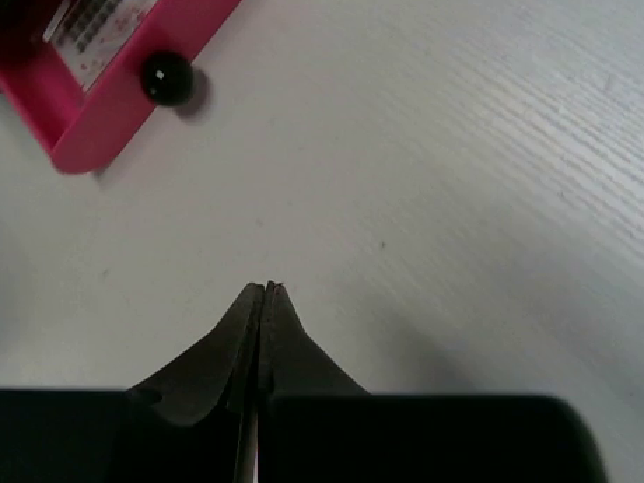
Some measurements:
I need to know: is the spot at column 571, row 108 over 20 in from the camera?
No
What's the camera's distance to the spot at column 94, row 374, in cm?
Roughly 35.2 cm from the viewpoint.
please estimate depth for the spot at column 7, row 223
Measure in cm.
About 39.1 cm.
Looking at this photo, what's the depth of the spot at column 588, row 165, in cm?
Close to 22.8 cm.
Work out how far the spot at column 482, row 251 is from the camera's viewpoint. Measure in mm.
The camera is 247 mm from the spot at column 482, row 251.
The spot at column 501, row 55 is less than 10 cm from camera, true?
No
